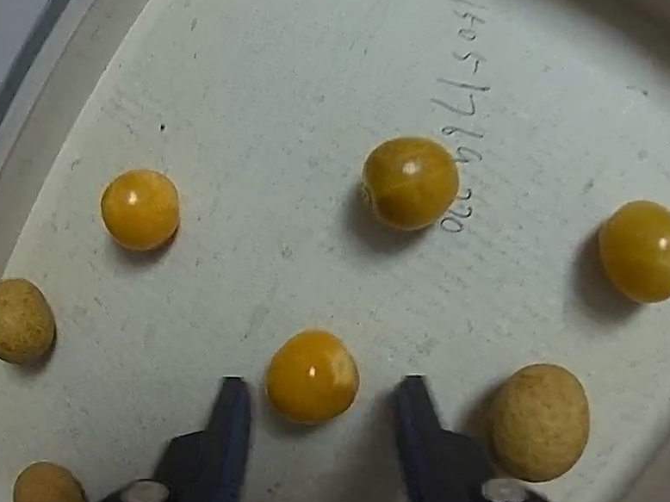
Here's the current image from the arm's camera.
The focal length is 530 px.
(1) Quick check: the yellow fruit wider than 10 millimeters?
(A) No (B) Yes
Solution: B
